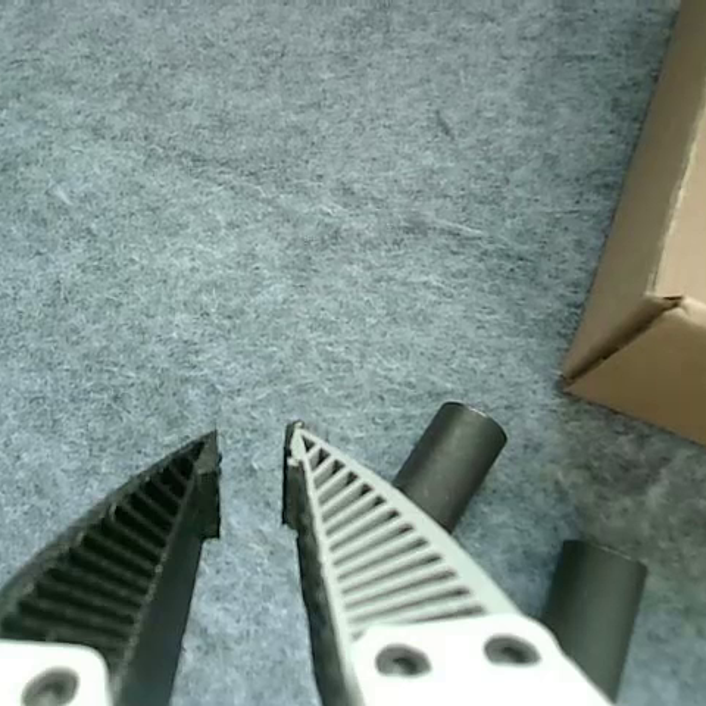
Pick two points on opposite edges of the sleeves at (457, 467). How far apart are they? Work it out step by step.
Actual span ≈ 1.7 cm
Edges: (418, 442), (481, 482)
Span in pixels = √((481 - 418)² + (482 - 442)²) = 75 px
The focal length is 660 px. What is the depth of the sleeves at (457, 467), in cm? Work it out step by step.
Distance from the camera = focal length × actual span / span in pixels = 660 × 1.7 / 75 = 15.0 cm
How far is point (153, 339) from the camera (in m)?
0.189
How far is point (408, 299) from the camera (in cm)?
18.7
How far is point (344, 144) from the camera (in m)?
0.208
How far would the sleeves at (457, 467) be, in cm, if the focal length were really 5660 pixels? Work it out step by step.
Distance from the camera = focal length × actual span / span in pixels = 5660 × 1.7 / 75 = 128.3 cm
